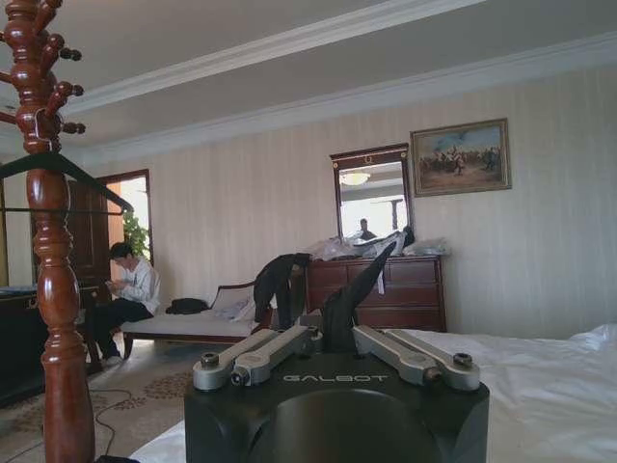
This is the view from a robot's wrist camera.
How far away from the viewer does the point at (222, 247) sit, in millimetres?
The depth is 4294 millimetres.

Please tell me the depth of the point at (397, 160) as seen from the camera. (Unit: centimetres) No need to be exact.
Estimated at 354 centimetres.

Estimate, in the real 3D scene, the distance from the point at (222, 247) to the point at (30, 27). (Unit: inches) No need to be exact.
About 139 inches.

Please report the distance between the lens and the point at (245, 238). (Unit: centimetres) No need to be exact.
Maybe 418 centimetres.

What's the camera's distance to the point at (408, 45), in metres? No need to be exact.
Around 2.92 metres.

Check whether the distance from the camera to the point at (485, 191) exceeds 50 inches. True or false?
True.

